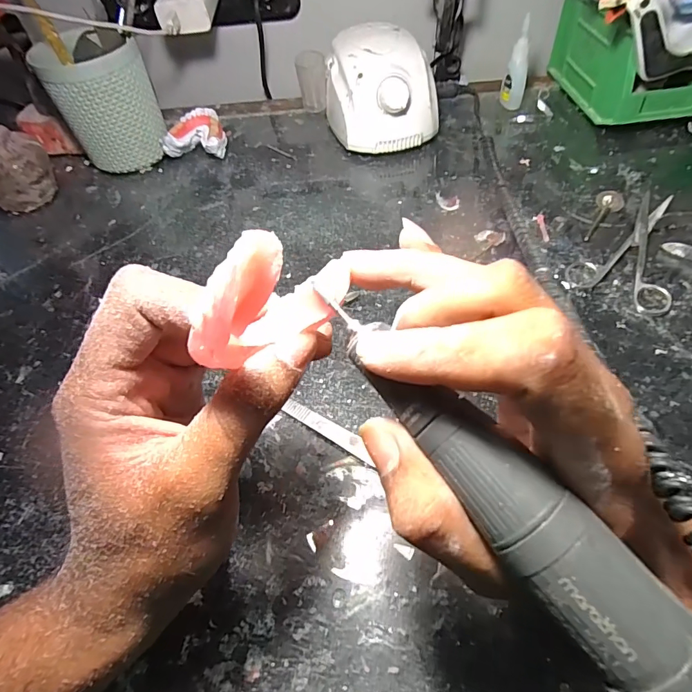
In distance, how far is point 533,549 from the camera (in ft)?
0.359

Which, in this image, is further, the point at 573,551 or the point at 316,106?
the point at 316,106

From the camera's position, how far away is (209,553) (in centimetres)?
15.1

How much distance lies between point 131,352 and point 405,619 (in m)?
0.184

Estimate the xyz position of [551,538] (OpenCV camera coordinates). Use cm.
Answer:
(5.1, 4.8, 10.8)

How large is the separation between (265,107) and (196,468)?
20.68 inches

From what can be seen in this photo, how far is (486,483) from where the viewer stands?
0.115 meters

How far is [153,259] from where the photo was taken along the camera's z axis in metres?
0.387

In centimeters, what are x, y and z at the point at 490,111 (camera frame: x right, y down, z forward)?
(16.9, -27.5, 51.2)

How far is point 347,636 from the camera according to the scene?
0.703 feet

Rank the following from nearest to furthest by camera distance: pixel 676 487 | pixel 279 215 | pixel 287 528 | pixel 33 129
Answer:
pixel 676 487
pixel 287 528
pixel 279 215
pixel 33 129

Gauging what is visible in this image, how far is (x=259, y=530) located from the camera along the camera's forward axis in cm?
24.6

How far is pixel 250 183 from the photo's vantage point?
0.446 metres

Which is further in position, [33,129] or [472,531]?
[33,129]

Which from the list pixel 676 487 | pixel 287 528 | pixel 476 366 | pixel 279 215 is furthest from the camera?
pixel 279 215

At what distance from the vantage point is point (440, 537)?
120 millimetres

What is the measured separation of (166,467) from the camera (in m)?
0.138

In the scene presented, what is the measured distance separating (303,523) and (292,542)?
0.011m

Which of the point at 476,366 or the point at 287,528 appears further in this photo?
the point at 287,528

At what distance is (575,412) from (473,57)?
22.92 inches

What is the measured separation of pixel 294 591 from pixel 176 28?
51.1 cm

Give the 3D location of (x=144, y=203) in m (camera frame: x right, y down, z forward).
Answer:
(-0.203, -0.144, 0.440)

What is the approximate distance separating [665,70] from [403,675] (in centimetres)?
51.6
